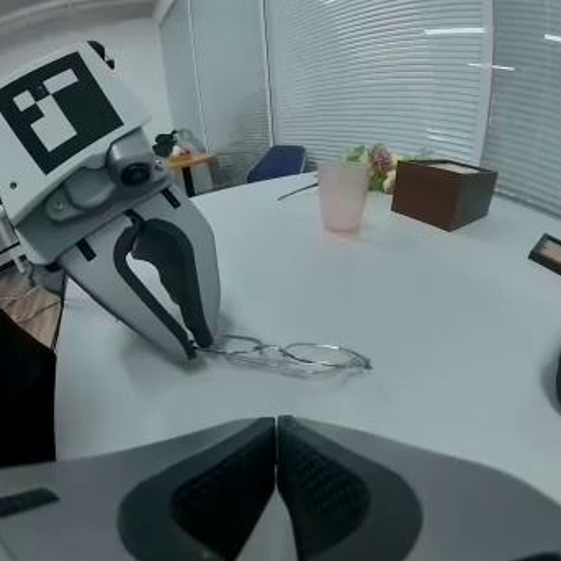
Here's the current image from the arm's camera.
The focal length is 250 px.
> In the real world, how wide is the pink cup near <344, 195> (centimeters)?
About 6.8cm.
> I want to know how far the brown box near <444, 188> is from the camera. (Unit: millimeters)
About 332mm.
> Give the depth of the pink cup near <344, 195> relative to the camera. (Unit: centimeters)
About 32.8cm.
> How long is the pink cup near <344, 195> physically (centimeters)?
About 10.1cm.
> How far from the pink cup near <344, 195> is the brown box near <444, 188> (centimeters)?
About 17.5cm.
